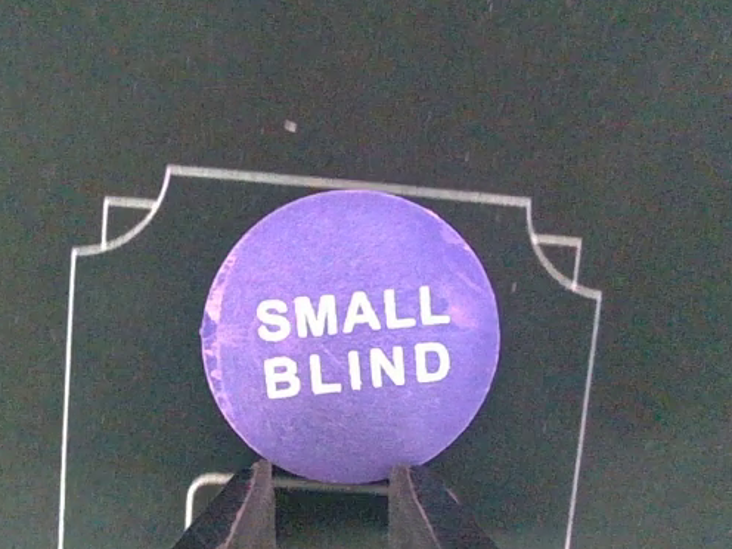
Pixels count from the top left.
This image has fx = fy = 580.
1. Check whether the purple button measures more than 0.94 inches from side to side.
yes
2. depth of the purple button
3.4 inches
